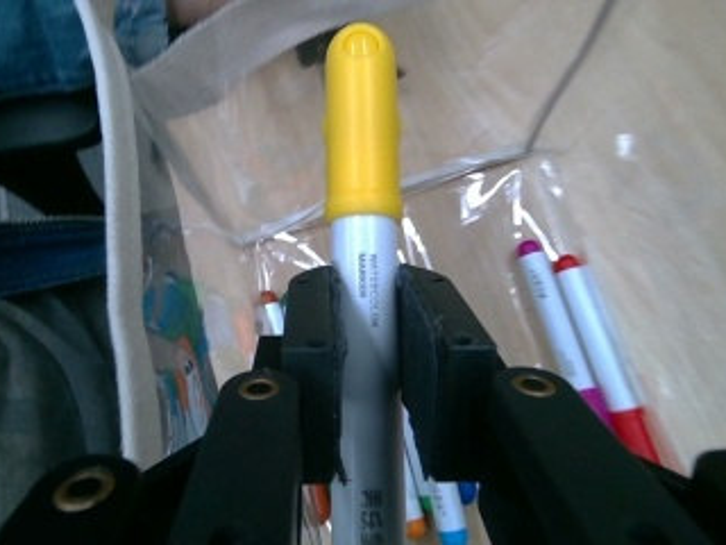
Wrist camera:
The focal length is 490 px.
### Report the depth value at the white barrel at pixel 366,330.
4 inches

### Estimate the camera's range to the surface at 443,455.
3 inches

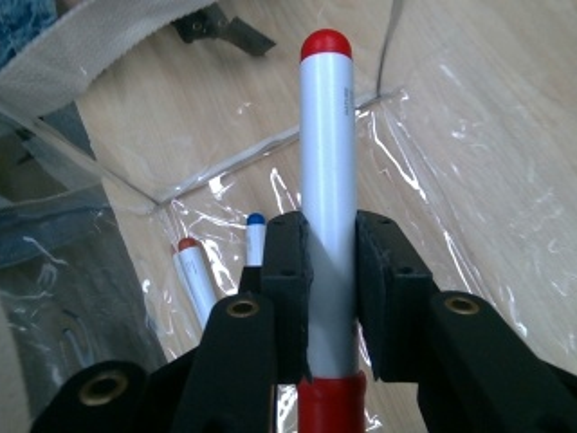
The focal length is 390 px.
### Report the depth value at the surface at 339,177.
4 inches

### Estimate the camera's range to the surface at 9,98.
6 inches

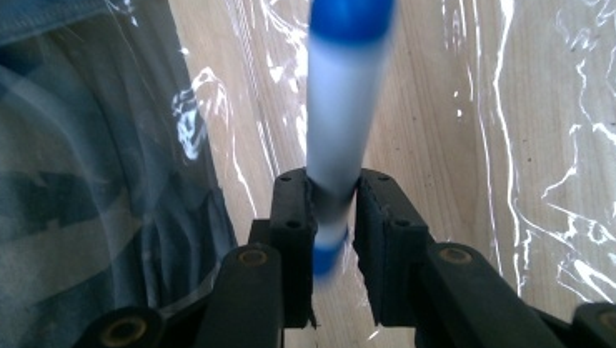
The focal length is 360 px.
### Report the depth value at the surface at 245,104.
7 inches

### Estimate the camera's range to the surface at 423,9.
6 inches

